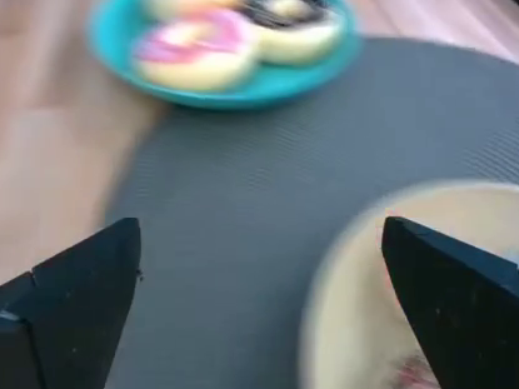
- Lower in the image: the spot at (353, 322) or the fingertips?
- The spot at (353, 322)
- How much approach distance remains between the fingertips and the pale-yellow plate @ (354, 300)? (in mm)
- Approx. 57 mm
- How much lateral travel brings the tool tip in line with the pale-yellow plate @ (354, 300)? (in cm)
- Right by 4.5 cm
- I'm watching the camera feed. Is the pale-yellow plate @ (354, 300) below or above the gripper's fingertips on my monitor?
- Below
